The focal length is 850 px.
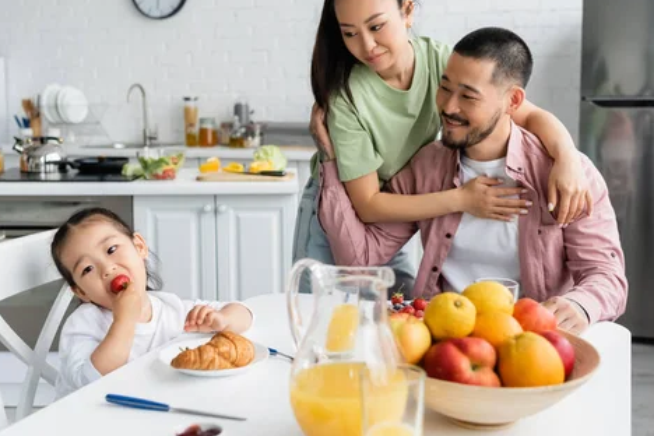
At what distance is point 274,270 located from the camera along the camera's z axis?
3.37 metres

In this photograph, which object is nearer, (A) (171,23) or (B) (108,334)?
(B) (108,334)

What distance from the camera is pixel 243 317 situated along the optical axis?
1.63 metres

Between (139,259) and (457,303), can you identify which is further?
(139,259)

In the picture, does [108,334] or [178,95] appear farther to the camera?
[178,95]

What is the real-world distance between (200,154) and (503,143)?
10.6ft

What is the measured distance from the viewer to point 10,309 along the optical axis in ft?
10.8

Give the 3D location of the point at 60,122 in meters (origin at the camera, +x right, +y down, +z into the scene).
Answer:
(-1.68, -0.60, 5.33)

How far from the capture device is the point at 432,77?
2090 millimetres

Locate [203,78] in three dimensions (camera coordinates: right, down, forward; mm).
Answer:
(-782, -879, 5346)

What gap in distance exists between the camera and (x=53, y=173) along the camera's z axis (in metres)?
3.52

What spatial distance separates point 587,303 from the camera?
163 cm

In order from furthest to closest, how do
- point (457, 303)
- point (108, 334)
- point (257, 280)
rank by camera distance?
point (257, 280)
point (108, 334)
point (457, 303)

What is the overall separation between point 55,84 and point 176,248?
2583 mm

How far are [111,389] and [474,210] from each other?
91 cm

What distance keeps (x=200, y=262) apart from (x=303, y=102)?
211 cm

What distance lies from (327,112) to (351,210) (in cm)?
24

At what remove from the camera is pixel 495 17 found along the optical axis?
195 inches

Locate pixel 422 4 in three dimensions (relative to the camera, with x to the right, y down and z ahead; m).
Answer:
(0.57, -1.26, 5.03)

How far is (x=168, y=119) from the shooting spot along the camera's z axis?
542 centimetres

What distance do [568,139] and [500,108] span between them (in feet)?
0.56

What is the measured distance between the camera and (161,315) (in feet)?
5.86

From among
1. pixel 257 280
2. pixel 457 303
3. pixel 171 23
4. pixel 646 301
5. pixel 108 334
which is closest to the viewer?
pixel 457 303
